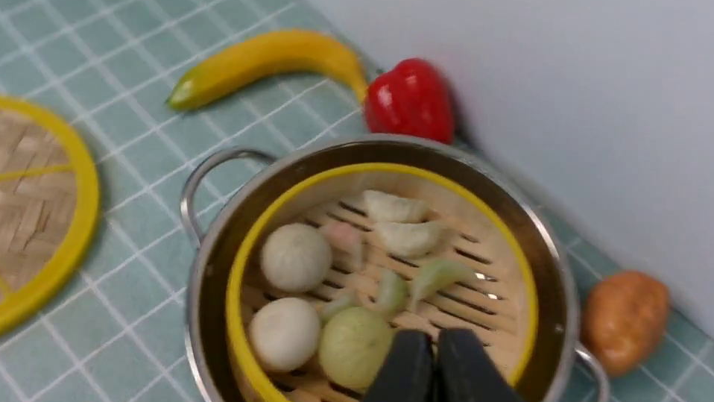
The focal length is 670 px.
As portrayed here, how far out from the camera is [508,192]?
0.502m

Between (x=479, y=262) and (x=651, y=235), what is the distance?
144mm

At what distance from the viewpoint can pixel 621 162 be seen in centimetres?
50.1

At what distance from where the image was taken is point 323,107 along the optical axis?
63.6cm

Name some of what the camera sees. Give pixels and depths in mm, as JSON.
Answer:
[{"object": "steamer", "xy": [371, 274], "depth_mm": 502}]

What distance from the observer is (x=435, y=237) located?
0.501 meters

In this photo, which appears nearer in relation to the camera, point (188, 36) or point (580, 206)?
point (580, 206)

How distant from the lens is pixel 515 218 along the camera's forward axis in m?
0.499

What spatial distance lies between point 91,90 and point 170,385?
0.932 feet

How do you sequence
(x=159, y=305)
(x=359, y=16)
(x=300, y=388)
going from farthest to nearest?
(x=359, y=16) → (x=159, y=305) → (x=300, y=388)

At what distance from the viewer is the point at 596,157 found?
1.694 ft

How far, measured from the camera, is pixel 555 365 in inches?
17.84

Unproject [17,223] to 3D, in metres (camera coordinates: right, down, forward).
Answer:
(-0.254, 0.017, 0.535)

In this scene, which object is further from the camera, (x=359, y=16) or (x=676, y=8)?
(x=359, y=16)

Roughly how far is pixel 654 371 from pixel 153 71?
0.509 meters

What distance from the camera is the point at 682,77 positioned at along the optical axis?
41.1 centimetres

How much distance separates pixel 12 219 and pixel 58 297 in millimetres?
69

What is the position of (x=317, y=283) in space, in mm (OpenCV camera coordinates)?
(-28, 58, 480)
